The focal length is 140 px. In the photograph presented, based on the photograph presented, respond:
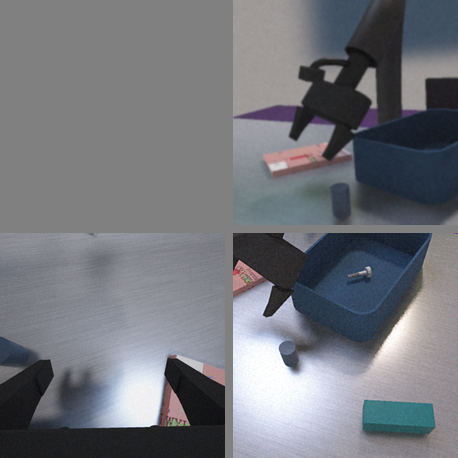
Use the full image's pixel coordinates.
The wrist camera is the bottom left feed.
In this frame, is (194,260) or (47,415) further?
(194,260)

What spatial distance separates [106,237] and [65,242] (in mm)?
74

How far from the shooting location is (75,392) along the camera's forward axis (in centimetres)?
18.6

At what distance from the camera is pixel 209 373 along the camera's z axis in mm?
212

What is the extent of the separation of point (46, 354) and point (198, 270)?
320 mm

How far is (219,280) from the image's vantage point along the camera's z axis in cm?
27.7

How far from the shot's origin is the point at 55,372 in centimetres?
18.7

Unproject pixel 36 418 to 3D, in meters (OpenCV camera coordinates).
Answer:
(-0.095, 0.092, 0.171)

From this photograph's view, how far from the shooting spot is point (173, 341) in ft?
0.75

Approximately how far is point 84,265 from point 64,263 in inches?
1.29

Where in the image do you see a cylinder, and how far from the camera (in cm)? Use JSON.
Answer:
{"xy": [12, 354], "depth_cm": 14.5}

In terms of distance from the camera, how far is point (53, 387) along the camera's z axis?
0.598 feet

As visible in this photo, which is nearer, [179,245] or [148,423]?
[148,423]

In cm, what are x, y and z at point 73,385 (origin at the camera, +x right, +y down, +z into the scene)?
(-5.3, 5.5, 18.7)

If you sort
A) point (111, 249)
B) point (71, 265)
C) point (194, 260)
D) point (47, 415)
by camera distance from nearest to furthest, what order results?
1. point (47, 415)
2. point (71, 265)
3. point (111, 249)
4. point (194, 260)

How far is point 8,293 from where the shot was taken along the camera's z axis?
19.8 centimetres

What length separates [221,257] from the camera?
292 mm

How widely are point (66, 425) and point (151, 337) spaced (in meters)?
0.17
